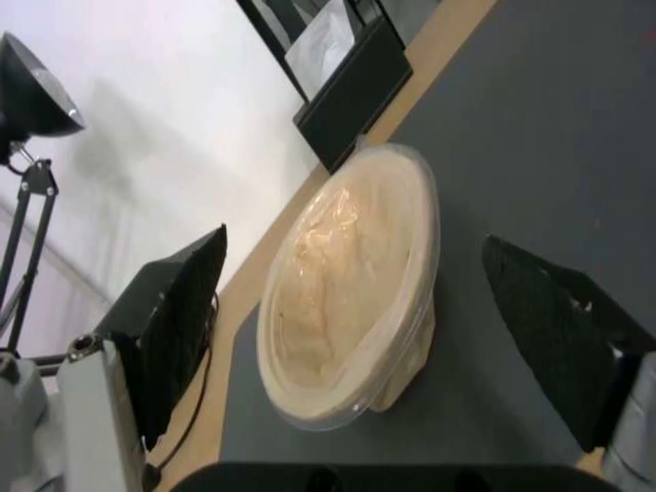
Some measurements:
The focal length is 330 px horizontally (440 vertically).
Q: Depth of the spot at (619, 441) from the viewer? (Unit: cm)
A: The spot at (619, 441) is at a depth of 7cm.
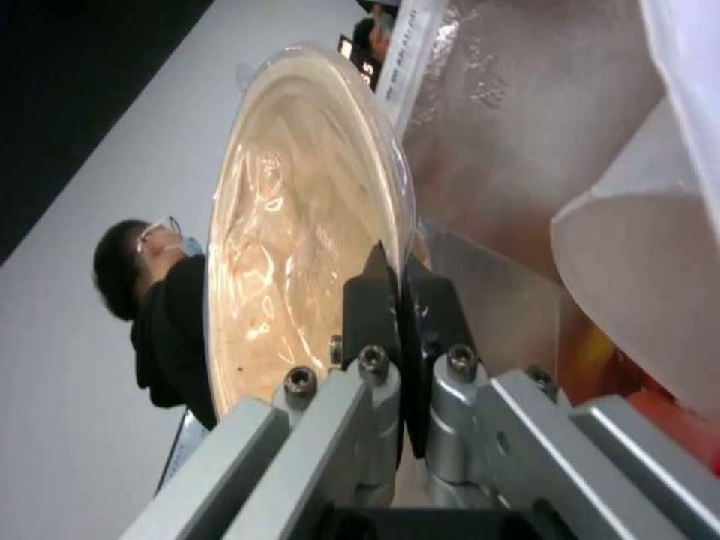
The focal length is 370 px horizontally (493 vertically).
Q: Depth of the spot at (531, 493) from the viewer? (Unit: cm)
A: The spot at (531, 493) is at a depth of 8cm.
